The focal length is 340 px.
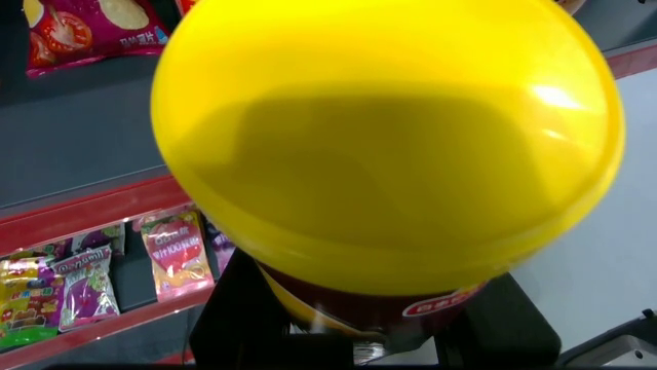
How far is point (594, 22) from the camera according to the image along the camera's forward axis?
1.557ft

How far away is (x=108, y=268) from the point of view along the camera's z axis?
2.138 feet

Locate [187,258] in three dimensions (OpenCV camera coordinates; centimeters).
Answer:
(-29.0, 14.0, 67.6)

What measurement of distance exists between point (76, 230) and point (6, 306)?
48.6cm

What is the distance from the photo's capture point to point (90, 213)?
0.314 m

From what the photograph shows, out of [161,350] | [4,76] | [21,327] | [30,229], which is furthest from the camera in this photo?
[161,350]

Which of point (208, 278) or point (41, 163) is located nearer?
point (41, 163)

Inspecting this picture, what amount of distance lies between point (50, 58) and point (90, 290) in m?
0.450

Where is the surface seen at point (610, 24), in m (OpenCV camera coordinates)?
(0.394, -0.233, 0.472)

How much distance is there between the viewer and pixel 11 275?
639mm

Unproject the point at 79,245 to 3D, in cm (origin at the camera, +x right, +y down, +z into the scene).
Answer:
(-51.8, 11.5, 68.2)

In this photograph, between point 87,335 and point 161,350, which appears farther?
point 161,350

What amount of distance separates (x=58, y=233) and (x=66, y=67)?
206 millimetres

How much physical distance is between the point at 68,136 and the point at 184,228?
37.1cm

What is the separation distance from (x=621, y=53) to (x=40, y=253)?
40.77 inches

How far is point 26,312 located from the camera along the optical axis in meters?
0.611

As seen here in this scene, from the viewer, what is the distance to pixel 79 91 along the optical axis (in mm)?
376

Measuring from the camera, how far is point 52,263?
25.61 inches

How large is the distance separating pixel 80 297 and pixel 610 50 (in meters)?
0.941

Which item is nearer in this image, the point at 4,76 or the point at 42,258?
the point at 4,76

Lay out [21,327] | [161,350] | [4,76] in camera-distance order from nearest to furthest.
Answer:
[4,76]
[21,327]
[161,350]

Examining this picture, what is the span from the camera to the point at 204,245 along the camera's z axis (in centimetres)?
70.2

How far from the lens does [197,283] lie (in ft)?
2.206
